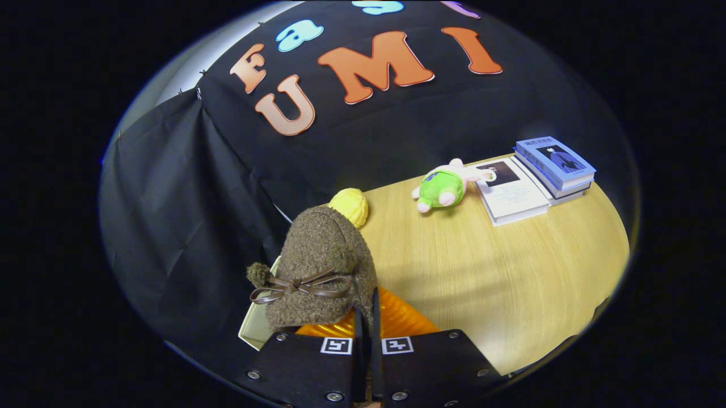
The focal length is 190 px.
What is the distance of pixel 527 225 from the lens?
316 millimetres

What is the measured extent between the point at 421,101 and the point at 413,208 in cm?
45.5

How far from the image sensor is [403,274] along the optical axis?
1.311 feet

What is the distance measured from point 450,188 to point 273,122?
84.0 centimetres

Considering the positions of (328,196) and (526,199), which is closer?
(526,199)

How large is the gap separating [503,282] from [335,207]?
51.8 cm

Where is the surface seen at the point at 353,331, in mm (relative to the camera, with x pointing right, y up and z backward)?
(-8, -77, -83)

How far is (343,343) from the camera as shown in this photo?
63mm

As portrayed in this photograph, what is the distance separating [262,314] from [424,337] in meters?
0.367

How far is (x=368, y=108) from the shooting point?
61.7 cm

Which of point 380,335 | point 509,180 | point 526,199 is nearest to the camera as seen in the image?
point 380,335

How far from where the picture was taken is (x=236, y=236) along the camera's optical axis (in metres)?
0.792

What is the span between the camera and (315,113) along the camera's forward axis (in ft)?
2.176

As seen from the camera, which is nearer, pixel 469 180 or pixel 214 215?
pixel 469 180

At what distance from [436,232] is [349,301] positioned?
39.1 cm

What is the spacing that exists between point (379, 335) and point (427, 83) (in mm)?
759

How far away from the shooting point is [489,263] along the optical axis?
1.017ft

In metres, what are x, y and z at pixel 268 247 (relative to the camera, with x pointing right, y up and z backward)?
(-0.567, -0.235, -0.935)

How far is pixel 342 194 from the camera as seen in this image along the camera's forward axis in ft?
2.018

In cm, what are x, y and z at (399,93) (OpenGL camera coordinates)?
(11.5, 49.9, -54.5)

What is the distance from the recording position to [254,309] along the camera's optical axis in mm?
271

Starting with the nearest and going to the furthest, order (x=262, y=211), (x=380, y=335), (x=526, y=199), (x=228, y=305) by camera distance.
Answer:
(x=380, y=335)
(x=526, y=199)
(x=228, y=305)
(x=262, y=211)

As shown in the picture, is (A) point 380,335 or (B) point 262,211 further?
(B) point 262,211
